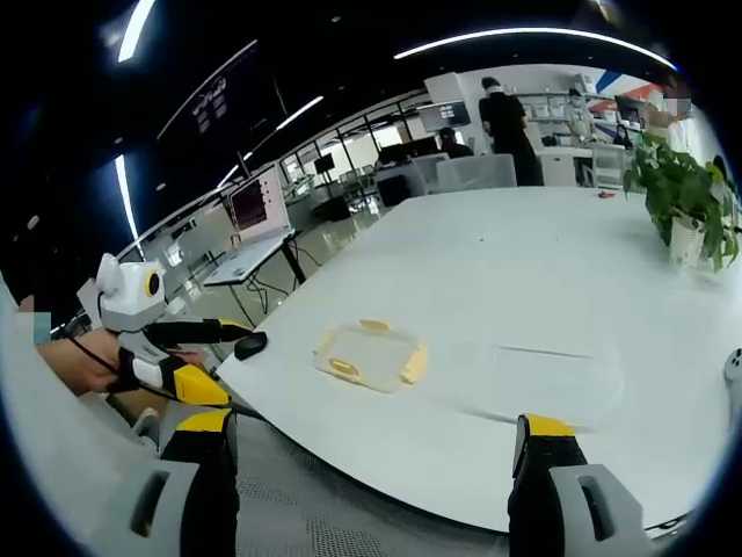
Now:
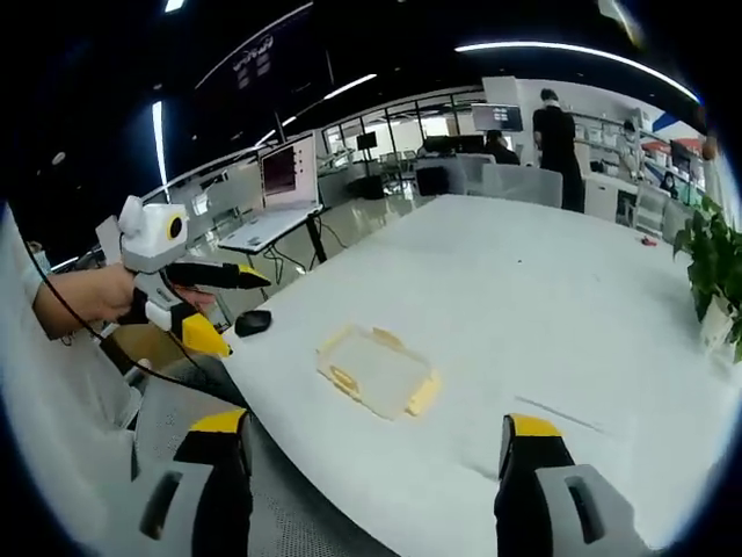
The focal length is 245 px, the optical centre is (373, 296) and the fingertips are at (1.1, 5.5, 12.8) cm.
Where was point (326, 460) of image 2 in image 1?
[338, 441]
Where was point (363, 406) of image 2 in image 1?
[363, 387]
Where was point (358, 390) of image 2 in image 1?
[357, 373]
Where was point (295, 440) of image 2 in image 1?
[307, 432]
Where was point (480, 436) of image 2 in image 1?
[476, 387]
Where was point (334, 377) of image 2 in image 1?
[333, 369]
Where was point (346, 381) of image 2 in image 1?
[344, 368]
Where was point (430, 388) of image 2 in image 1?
[420, 356]
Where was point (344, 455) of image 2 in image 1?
[355, 433]
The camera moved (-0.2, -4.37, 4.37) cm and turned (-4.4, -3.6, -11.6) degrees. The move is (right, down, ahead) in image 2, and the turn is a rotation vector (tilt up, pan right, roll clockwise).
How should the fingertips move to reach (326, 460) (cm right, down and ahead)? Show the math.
Same point in image 1: (338, 441)
Lens distortion: too large to triangulate
Depth ≈ 24.4 cm
Right of the camera ≈ -5.6 cm
Down from the camera ≈ 19.8 cm
Offset = (right, down, depth) - fingertips = (-5.6, 19.8, 24.4) - (1.1, 5.5, 12.8) = (-6.7, 14.3, 11.6) cm
Between the fingers? no
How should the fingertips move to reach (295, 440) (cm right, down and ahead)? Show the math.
Same point in image 1: (307, 432)
Lens distortion: too large to triangulate
Depth ≈ 27.2 cm
Right of the camera ≈ -10.3 cm
Down from the camera ≈ 19.0 cm
Offset = (right, down, depth) - fingertips = (-10.3, 19.0, 27.2) - (1.1, 5.5, 12.8) = (-11.4, 13.5, 14.4) cm
Between the fingers? no
